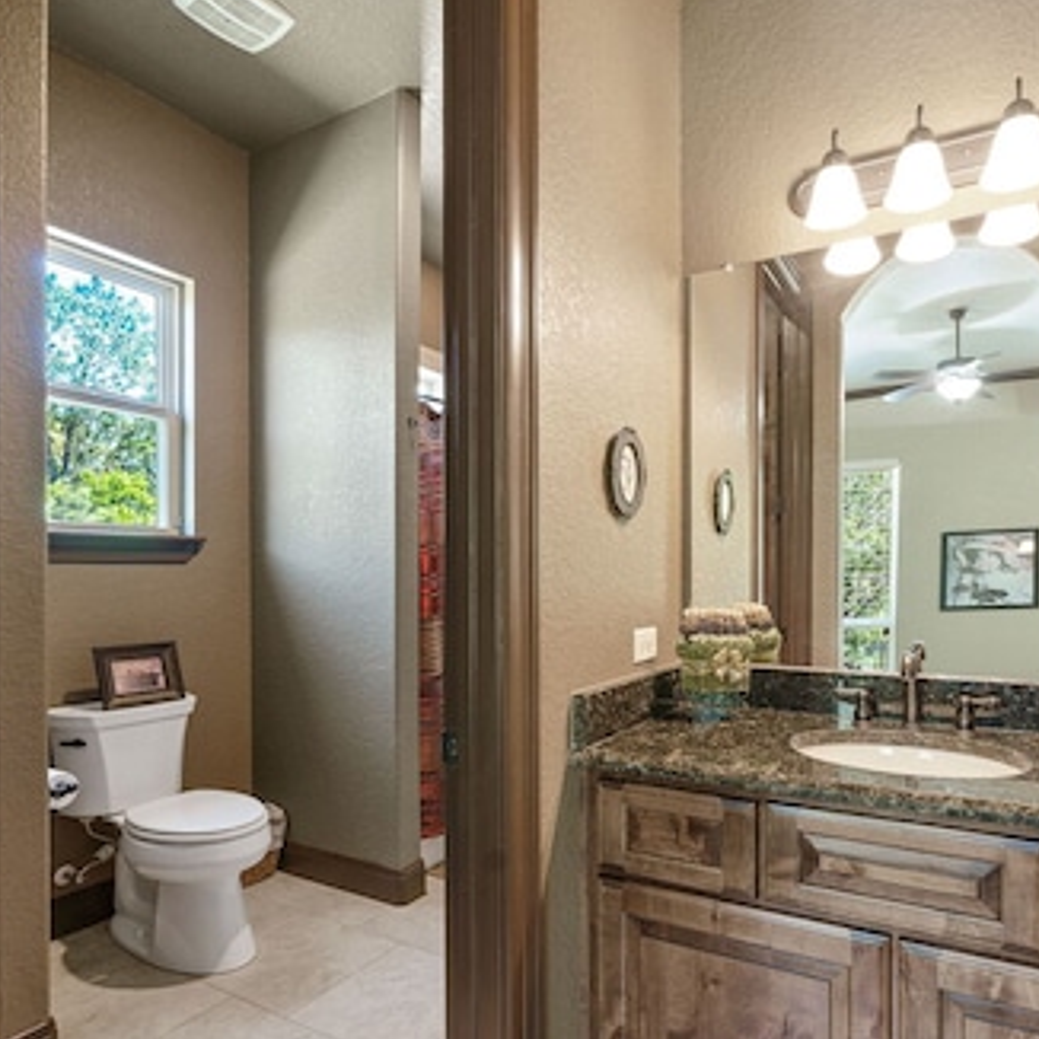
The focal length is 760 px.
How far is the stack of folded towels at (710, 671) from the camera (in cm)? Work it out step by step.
Endpoints: (715, 607), (713, 721)
Physical size ≈ 26.0 cm
Size in pixels = √((715 - 713)² + (721 - 607)²) = 114 px
Depth = focal length × physical size / size in pixels = 760 × 26.0 / 114 = 173.3 cm
